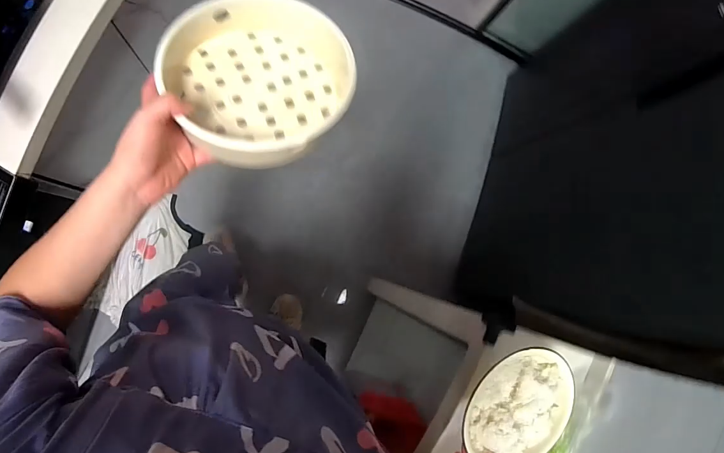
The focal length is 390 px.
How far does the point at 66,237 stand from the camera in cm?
27.3

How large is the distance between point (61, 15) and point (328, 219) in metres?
1.081

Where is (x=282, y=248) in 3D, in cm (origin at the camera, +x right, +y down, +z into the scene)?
(-28.9, 8.2, 141.7)

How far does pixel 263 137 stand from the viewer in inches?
15.87

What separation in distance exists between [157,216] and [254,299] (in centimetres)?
49.3

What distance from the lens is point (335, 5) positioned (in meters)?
1.373

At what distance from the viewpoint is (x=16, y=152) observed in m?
0.475

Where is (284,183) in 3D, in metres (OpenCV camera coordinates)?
(-0.277, -0.152, 1.386)

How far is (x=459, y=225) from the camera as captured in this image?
1481mm

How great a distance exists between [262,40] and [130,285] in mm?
1147

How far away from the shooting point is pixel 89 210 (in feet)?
0.942

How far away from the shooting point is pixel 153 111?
293 millimetres

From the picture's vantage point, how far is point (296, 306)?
135.0 cm

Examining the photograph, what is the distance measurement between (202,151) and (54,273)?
198 millimetres

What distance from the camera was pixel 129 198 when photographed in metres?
0.315

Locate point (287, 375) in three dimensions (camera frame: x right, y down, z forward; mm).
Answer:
(-66, 147, 361)
